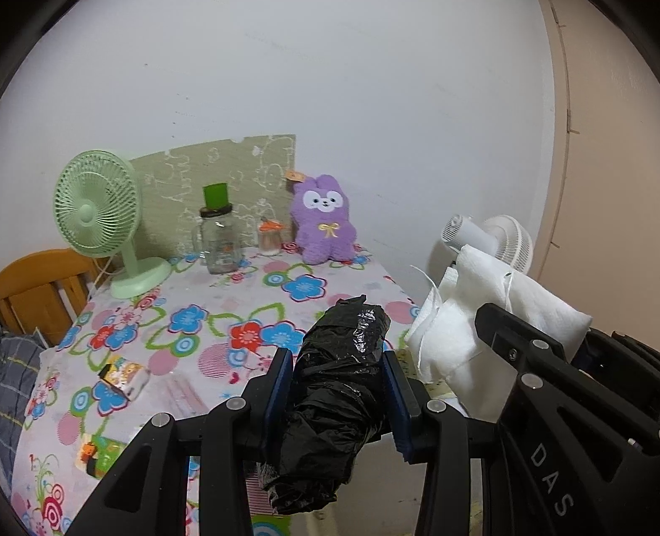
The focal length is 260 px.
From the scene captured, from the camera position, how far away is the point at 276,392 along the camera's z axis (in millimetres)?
77

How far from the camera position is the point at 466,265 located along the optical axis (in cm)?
11.7

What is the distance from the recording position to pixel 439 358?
0.115 metres

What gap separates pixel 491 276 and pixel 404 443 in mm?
87

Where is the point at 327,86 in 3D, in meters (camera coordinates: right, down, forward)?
(-0.007, -0.451, 0.525)

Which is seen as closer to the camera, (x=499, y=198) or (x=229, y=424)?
(x=229, y=424)

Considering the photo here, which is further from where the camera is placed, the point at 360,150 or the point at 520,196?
the point at 520,196

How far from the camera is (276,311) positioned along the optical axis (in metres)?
0.409

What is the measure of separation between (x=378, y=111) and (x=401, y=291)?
0.471 m

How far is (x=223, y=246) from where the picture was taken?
0.495 metres

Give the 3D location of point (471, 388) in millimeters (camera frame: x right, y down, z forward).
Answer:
(73, 60, 108)

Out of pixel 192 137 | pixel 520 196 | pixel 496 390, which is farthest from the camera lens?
pixel 520 196

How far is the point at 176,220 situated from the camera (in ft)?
1.882

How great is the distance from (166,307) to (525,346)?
0.511 meters

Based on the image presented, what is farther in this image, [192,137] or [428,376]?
[192,137]

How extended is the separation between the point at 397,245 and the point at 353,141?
341mm

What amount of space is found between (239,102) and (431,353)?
63.4 centimetres

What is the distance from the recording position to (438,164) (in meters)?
0.688

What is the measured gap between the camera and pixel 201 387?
0.873 feet

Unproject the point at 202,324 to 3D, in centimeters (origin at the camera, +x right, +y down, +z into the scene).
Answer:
(-20.5, 8.8, 37.4)

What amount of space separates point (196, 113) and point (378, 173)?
496 mm

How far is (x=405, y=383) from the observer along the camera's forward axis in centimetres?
8.1

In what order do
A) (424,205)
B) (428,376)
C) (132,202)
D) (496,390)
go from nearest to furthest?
(496,390) → (428,376) → (132,202) → (424,205)
